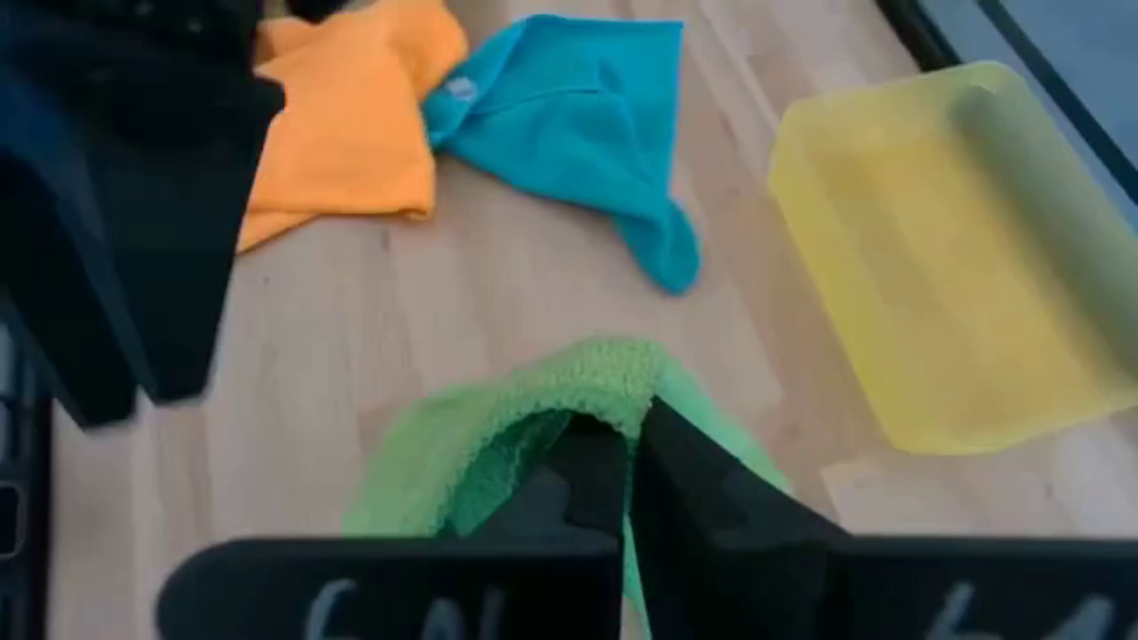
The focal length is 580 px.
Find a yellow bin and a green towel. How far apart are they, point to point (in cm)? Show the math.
Yellow bin: pixel (962, 232), depth ≈ 44.3 cm
Green towel: pixel (623, 374), depth ≈ 10.1 cm
Difference in the image plane ≈ 30.5 cm
Depth difference = 44.3 - 10.1 = 34.2 cm
Total distance = √(difference in the image plane² + depth difference²) = √(30.5² + 34.2²) = 45.8 cm
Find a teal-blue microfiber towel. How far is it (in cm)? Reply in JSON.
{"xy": [552, 109], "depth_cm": 45.5}
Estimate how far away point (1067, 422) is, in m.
0.350
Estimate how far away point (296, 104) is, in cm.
43.5
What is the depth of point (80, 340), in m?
0.143
